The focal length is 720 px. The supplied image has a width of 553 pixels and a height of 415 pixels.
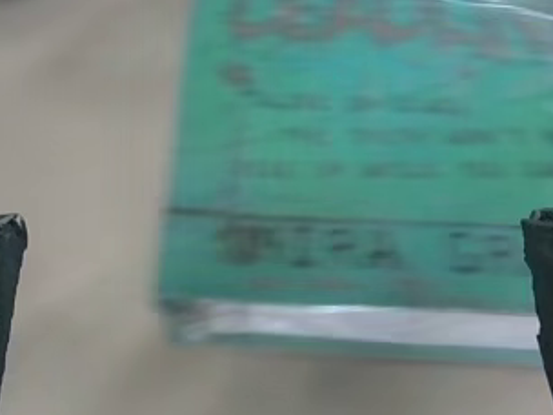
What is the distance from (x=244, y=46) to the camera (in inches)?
8.99

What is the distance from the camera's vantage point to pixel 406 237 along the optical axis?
0.639 ft

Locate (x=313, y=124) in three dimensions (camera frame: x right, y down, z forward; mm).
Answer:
(11, -25, 214)

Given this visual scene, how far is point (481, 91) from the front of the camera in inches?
8.67

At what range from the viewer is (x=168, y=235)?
0.631 ft

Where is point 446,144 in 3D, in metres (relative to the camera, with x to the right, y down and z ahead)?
(0.048, -0.018, 0.210)

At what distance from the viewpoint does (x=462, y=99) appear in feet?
0.72

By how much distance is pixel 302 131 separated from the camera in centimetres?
21.2

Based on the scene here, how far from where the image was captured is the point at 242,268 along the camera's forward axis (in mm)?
188

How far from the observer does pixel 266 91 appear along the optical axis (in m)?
0.22

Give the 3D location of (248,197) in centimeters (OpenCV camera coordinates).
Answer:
(-0.8, -0.3, 20.1)

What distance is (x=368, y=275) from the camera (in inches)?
7.41
